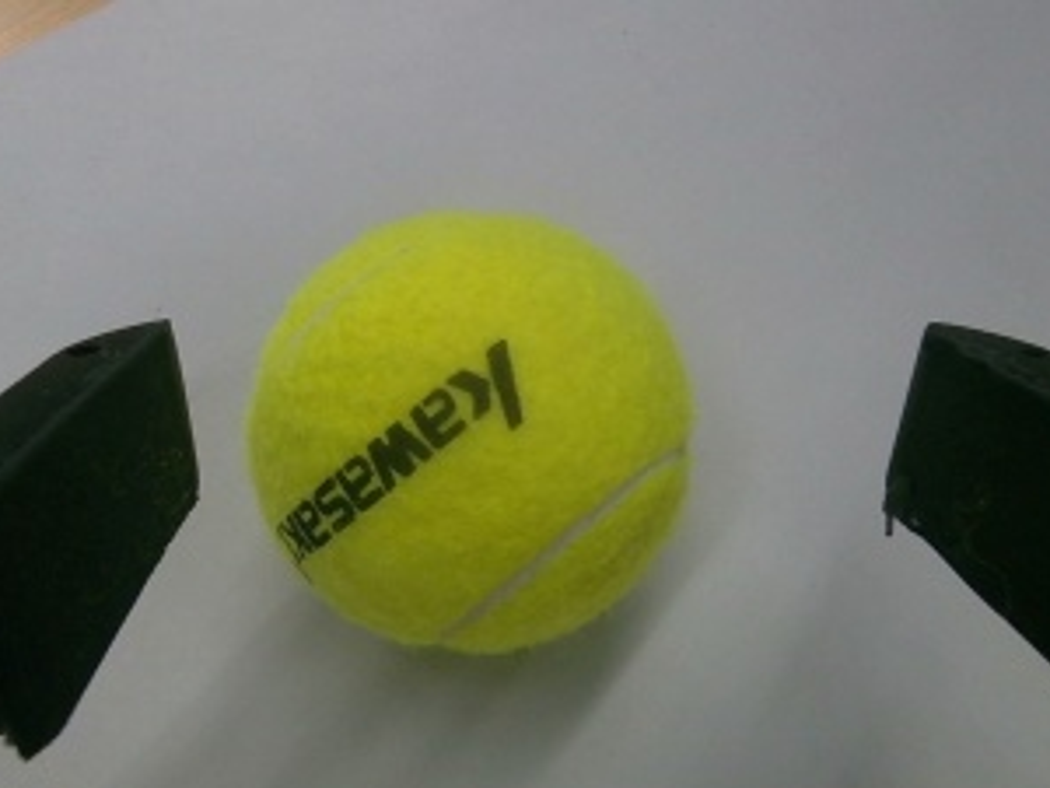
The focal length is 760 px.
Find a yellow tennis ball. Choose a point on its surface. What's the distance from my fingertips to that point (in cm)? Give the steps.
Where the fingertips would meet: at (526, 387), depth ~ 10.8 cm
Yellow tennis ball: at (470, 411), depth ~ 8.6 cm
Forward = object depth - fingertip depth = 8.6 - 10.8 = -2.2 cm
Right of the fingertips ~ -0.7 cm
Down from the fingertips ~ 0.4 cm
Total distance = sqrt(forward**2 + right**2 + down**2) = sqrt((-2.2)**2 + (-0.7)**2 + 0.4**2) = 2.3 cm
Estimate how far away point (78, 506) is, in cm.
7.3
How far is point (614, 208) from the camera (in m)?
0.185
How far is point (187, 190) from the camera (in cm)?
18.1
